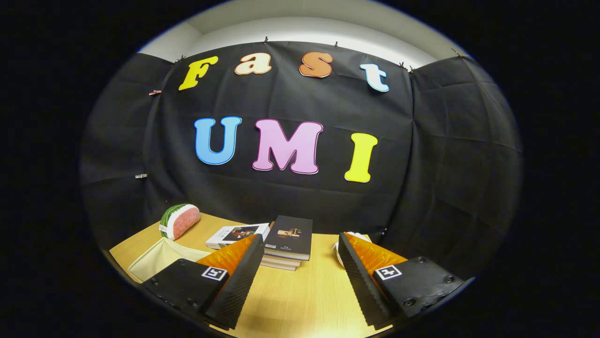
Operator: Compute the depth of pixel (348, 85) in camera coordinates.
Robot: 0.710 m
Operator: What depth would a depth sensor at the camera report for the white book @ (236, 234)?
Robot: 0.530 m
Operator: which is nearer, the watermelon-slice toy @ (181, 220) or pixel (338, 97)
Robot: the watermelon-slice toy @ (181, 220)
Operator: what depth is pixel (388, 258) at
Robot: 0.085 m
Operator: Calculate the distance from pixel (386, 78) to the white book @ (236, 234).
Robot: 1.277 m
